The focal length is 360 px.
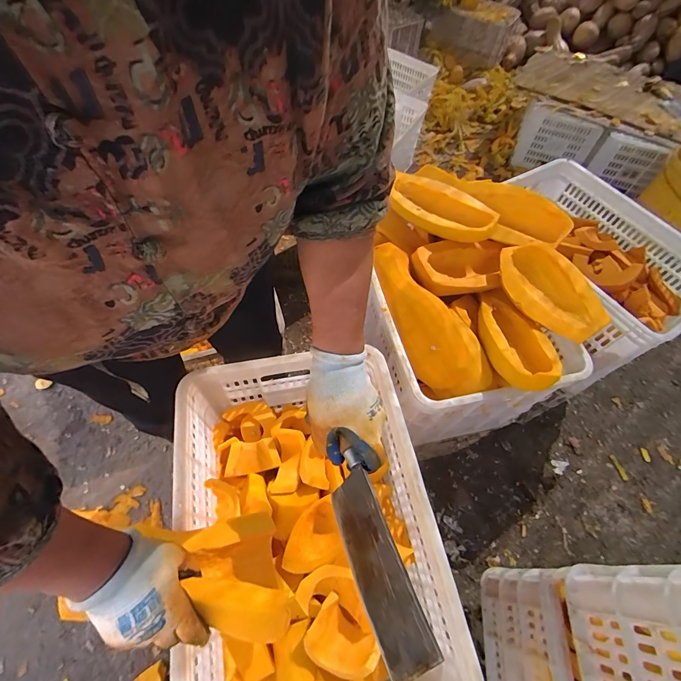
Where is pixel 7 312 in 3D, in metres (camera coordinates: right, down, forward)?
(-0.187, -0.016, 0.201)

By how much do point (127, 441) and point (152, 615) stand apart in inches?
34.35

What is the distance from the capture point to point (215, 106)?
18.8 cm

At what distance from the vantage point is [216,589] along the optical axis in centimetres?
39.4

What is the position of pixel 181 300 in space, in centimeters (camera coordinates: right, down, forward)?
(-12.1, -3.0, 27.1)

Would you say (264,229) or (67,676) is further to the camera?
(67,676)

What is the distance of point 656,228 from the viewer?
2.871 ft

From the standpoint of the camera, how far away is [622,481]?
1102 millimetres

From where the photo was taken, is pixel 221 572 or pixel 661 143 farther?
pixel 661 143

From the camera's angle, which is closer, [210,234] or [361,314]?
[210,234]

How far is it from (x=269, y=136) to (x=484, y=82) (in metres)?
2.442

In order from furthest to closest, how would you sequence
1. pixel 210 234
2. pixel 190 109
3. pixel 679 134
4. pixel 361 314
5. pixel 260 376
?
pixel 679 134, pixel 260 376, pixel 361 314, pixel 210 234, pixel 190 109

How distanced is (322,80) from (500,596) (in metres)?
0.883

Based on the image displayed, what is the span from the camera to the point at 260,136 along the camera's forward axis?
8.43 inches

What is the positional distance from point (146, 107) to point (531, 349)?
2.178ft

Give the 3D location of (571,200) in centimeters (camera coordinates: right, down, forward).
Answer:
(66.3, -40.2, 102.3)

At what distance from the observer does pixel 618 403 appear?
122.0 centimetres

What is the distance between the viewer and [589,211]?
98.9 cm

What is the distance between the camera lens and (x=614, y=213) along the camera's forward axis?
3.063 feet

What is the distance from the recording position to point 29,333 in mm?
219

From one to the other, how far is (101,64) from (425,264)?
0.646 m

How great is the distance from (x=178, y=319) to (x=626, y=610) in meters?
0.604

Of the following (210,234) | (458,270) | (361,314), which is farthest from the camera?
(458,270)
